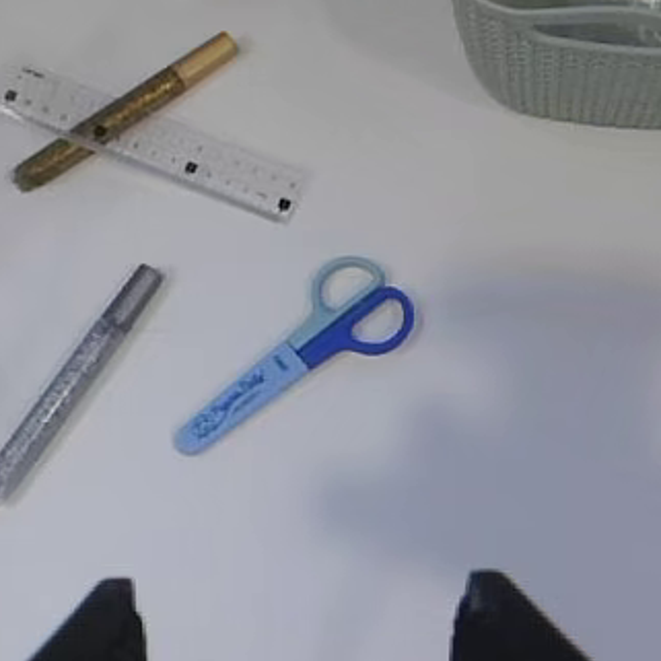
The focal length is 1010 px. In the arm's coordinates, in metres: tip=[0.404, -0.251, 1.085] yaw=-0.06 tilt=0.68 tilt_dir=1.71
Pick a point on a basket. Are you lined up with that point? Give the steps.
Basket: pixel (534, 54)
Spot straight below the gripper: (400, 622)
Error right in the image ≈ 0.064 m
Error up in the image ≈ 0.223 m
Image right, in the arm's axes = (cos(yaw), sin(yaw)) = (cos(-0.06), sin(-0.06)) = (0.998, -0.060)
Image up, in the arm's axes = (-sin(yaw), cos(yaw)) = (0.060, 0.998)
Move = error right * image right + error up * image up = 0.064 * (0.998, -0.060) + 0.223 * (0.060, 0.998) = (0.077, 0.219) m
New position = tip + move = (0.404, -0.251) + (0.077, 0.219) = (0.481, -0.032) m
Distance to move = sqrt(0.077^2 + 0.219^2) = 0.232 m
Lined up (within 0.02 m)? 0.232 >= 0.02, so no
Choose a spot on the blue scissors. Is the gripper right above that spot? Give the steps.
Blue scissors: pixel (324, 336)
Spot straight below the gripper: (400, 622)
Error right in the image ≈ -0.030 m
Error up in the image ≈ 0.125 m
Image right, in the arm's axes = (cos(yaw), sin(yaw)) = (cos(-0.06), sin(-0.06)) = (0.998, -0.060)
Image up, in the arm's axes = (-sin(yaw), cos(yaw)) = (0.060, 0.998)
Move = error right * image right + error up * image up = -0.030 * (0.998, -0.060) + 0.125 * (0.060, 0.998) = (-0.022, 0.127) m
New position = tip + move = (0.404, -0.251) + (-0.022, 0.127) = (0.382, -0.124) m
Distance to move = sqrt((-0.022)^2 + 0.127^2) = 0.129 m
Lined up (within 0.02 m)? 0.129 >= 0.02, so no
